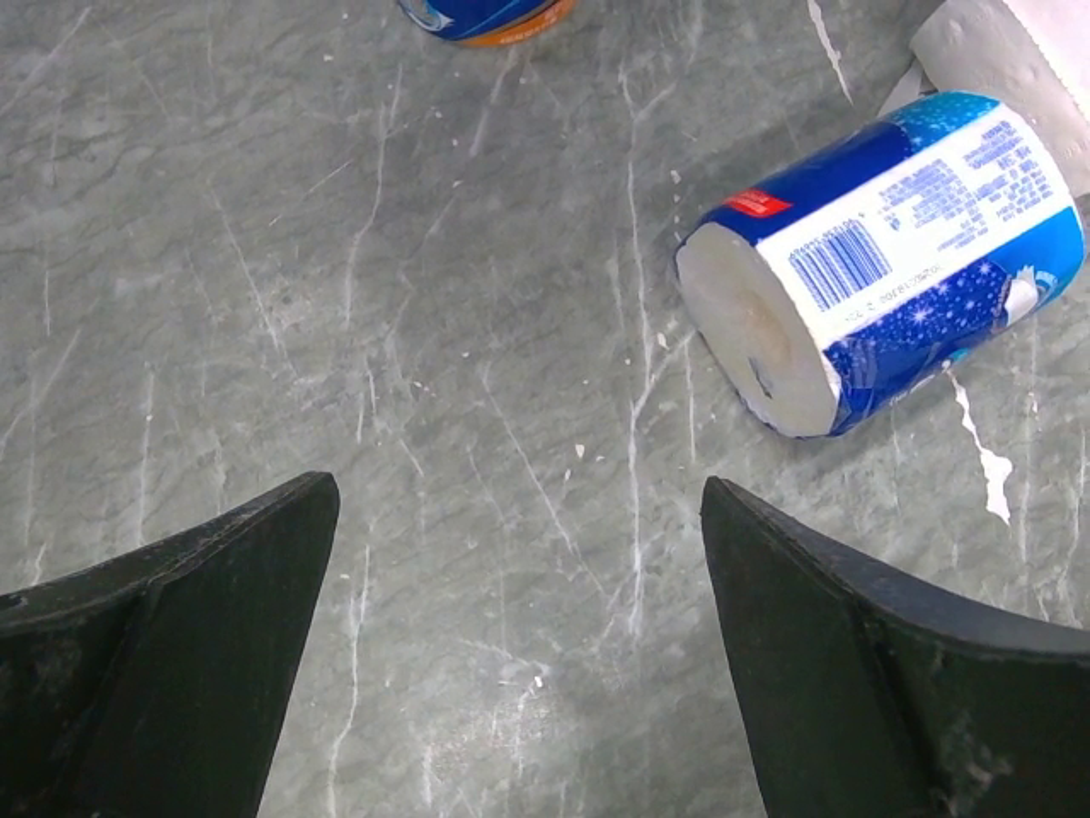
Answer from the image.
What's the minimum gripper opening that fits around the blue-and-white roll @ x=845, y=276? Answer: About 9.1cm across.
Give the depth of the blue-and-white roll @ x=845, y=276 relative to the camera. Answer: Maybe 22.7cm.
